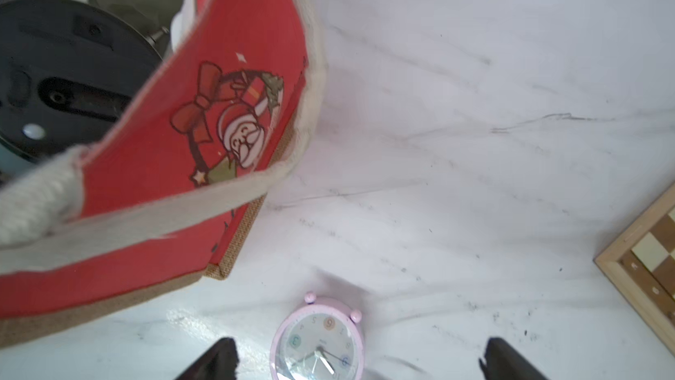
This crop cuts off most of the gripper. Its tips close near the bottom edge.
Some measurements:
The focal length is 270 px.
Is the pink clock @ <318, 356> to the gripper's left or to its right?
[A] right
[B] left
[B]
What's the approach-axis offset to the pink clock @ <318, 356> from the fingertips?
[A] 10 centimeters
[B] 28 centimeters
[C] 47 centimeters
[D] 17 centimeters
[A]
